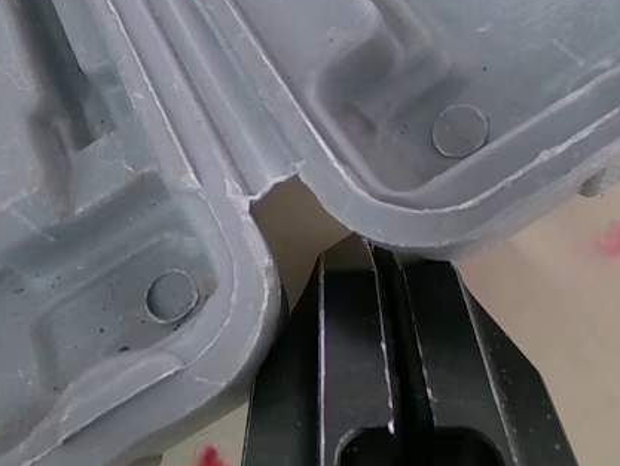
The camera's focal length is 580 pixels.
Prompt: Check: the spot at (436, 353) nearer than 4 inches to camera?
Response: Yes

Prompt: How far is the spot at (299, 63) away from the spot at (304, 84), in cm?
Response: Roughly 0.4 centimetres

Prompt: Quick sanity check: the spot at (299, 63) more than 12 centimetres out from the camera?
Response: No

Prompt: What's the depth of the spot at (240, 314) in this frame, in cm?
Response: Roughly 6.8 centimetres

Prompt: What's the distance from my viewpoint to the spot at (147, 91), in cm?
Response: Roughly 8.8 centimetres

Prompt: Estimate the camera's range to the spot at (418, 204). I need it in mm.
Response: Roughly 70 millimetres

